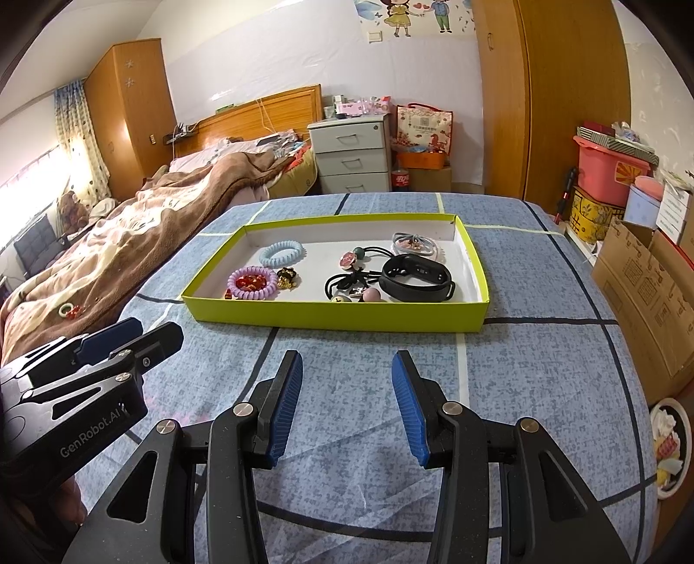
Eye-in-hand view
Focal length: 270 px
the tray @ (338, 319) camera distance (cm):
20
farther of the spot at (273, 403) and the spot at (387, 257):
spot at (387, 257)
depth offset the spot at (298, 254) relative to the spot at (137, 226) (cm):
-55
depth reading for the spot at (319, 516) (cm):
11
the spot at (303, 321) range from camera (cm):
21
